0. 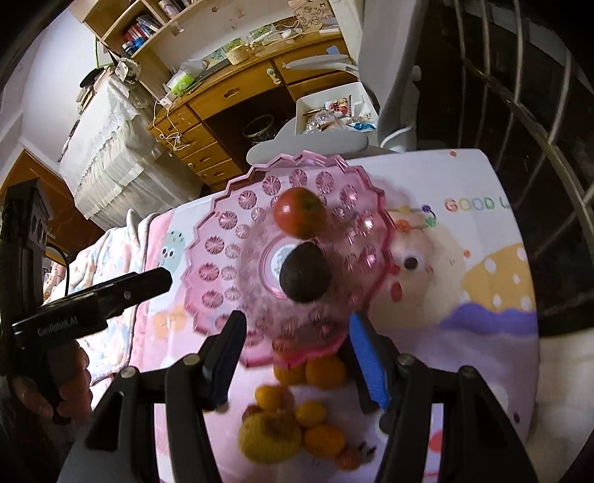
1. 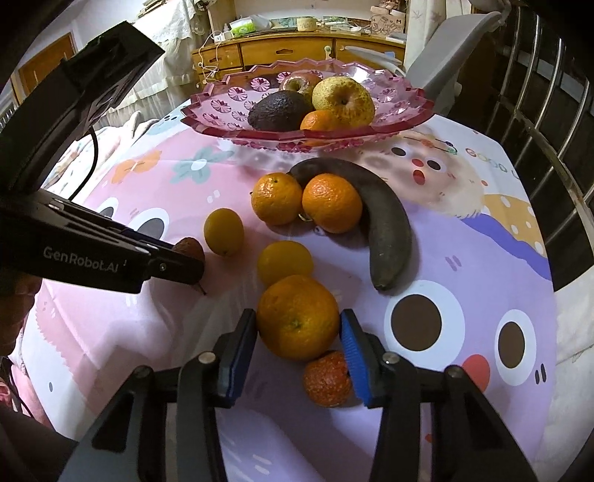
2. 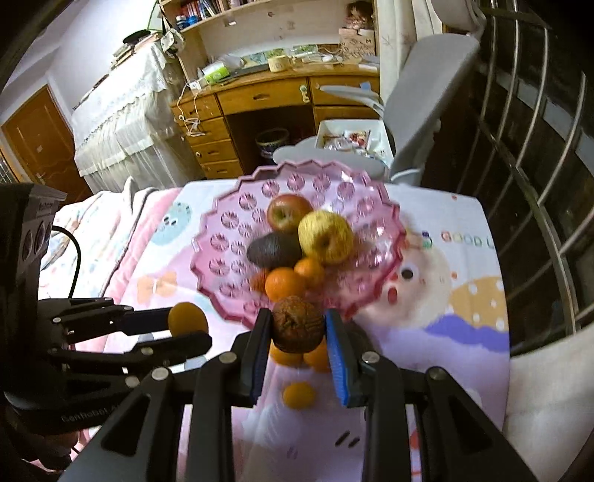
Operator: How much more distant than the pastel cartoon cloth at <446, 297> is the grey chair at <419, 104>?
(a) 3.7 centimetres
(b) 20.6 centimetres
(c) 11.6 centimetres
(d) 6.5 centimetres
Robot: (c)
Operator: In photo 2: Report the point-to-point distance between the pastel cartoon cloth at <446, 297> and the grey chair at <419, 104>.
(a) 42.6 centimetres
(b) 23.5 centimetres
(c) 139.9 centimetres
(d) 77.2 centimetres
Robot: (a)
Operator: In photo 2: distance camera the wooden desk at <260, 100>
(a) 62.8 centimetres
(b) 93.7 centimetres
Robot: (b)
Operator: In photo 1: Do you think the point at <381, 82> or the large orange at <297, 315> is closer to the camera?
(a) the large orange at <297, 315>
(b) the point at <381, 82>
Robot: (a)
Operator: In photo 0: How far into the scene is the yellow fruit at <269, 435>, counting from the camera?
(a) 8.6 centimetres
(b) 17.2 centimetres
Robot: (b)
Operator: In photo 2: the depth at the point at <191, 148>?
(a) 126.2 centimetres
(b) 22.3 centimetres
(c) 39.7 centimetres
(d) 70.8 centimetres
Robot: (a)
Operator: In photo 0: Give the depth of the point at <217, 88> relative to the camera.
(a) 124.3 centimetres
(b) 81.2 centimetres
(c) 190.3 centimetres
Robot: (b)
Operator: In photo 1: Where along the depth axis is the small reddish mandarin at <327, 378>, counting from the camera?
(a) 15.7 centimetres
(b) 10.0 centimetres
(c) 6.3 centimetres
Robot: (b)
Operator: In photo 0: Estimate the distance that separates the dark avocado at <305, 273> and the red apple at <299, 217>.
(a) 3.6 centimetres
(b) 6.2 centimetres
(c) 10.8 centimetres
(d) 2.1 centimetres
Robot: (b)
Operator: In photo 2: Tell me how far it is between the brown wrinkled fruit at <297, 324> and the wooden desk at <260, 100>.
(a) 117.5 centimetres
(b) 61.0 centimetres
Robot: (a)
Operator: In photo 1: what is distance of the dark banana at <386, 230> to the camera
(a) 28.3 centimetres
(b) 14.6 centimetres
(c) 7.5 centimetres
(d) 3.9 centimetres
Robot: (b)
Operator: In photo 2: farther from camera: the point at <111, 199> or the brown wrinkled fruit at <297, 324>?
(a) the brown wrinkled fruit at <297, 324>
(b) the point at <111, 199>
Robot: (b)
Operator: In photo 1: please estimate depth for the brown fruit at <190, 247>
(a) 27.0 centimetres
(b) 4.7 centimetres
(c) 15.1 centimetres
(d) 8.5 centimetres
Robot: (c)
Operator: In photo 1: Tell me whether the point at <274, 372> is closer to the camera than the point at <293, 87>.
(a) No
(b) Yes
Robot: (b)
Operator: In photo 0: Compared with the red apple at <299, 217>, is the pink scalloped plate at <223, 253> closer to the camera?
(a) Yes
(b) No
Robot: (b)
